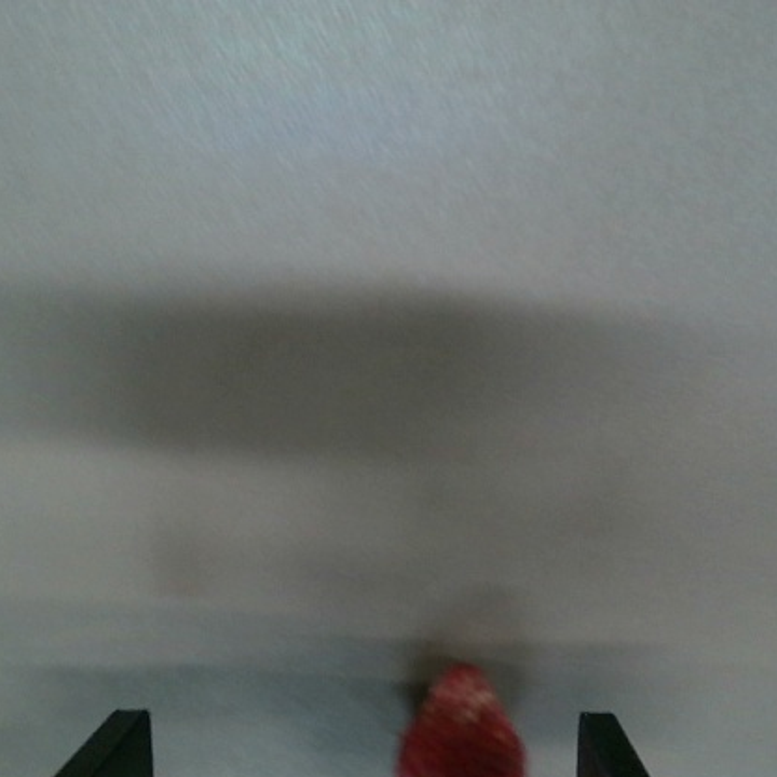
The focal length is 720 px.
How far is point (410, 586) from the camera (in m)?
0.16
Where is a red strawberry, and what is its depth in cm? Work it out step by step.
Location: (463, 755)
Endpoints: (403, 734), (526, 756)
Size in pixels = √((526 − 403)² + (756 − 734)²) = 125 px
True size ≈ 2.8 cm
Distance from the camera = focal length × true size ÷ size in pixels = 720 × 2.8 ÷ 125 = 16.1 cm
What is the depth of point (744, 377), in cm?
15.2
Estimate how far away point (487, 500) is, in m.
0.16
